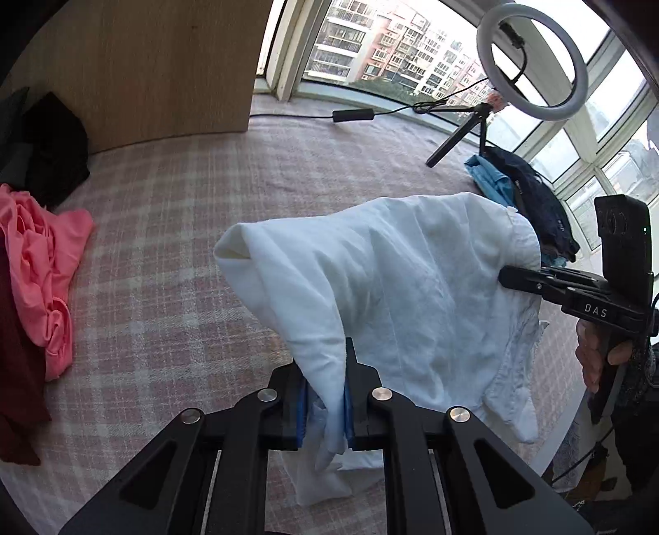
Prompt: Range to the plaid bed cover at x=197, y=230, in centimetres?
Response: 19.9

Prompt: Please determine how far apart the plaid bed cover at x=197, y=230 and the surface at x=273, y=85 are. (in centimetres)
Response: 32.5

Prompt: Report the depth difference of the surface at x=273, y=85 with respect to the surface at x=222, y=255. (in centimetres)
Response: 22.9

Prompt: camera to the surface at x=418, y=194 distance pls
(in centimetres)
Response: 32.7

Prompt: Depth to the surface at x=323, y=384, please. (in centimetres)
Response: 8.6

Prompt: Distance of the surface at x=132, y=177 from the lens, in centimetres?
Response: 19.8

